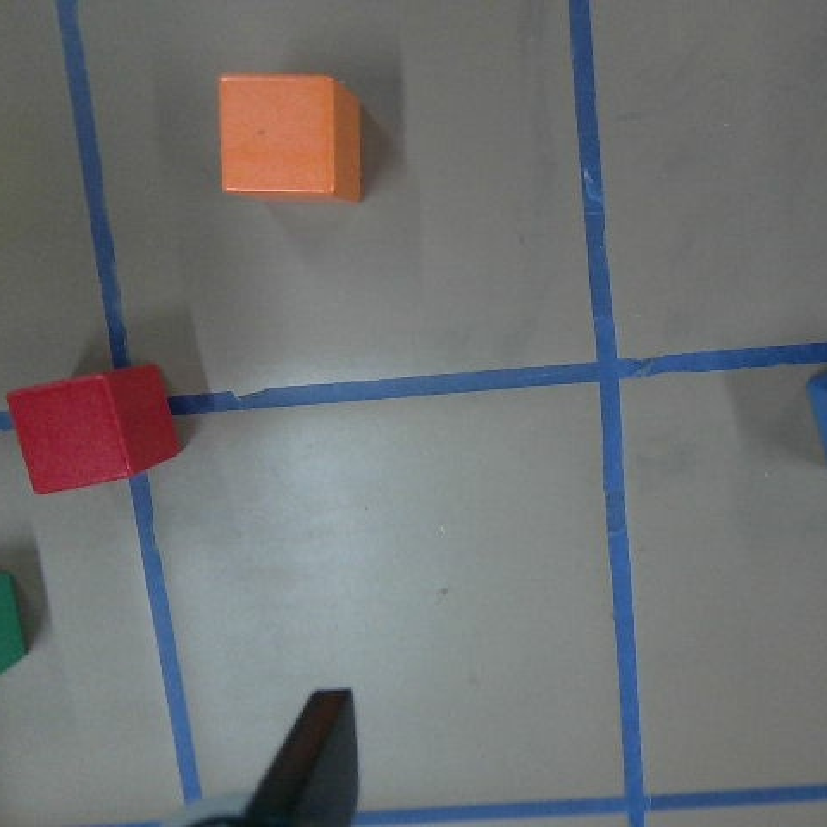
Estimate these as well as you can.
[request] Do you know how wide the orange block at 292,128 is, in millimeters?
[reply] Around 61 mm across.
